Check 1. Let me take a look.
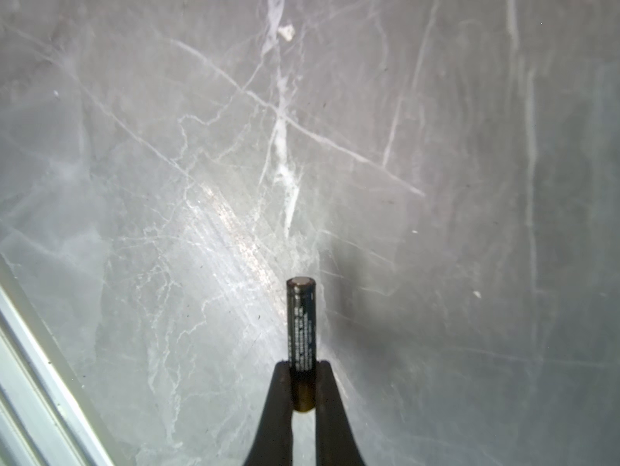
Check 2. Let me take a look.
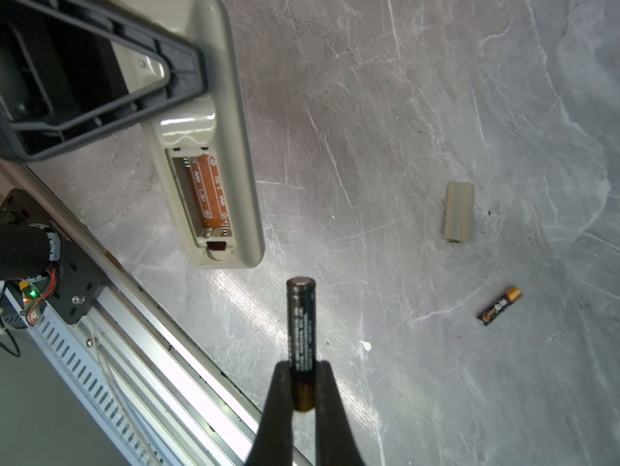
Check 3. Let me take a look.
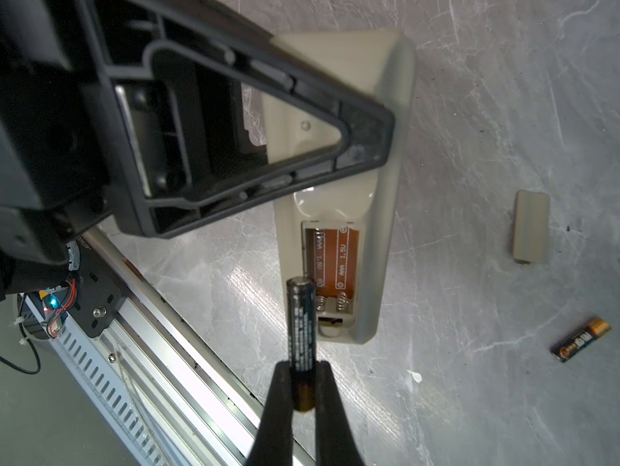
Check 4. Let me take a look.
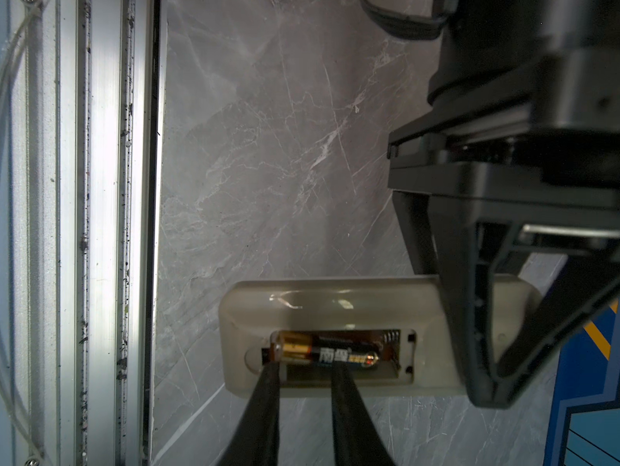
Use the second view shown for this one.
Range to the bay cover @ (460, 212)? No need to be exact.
roughly 256 millimetres
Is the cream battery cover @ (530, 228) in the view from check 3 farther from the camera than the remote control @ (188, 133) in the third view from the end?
yep
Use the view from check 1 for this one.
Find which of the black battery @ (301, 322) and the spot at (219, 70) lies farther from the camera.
the spot at (219, 70)
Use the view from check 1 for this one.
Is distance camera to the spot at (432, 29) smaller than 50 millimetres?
nope
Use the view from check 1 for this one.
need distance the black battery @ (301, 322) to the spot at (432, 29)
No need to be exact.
roughly 121 millimetres
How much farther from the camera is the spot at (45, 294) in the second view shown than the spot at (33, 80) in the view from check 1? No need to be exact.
193 millimetres
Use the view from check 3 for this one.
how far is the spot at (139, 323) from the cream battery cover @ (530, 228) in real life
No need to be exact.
roughly 408 millimetres
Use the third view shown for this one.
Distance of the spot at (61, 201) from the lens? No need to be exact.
roughly 65 millimetres
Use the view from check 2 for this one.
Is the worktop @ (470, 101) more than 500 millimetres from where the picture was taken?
nope
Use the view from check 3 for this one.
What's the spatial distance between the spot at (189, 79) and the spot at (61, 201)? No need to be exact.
roughly 44 millimetres
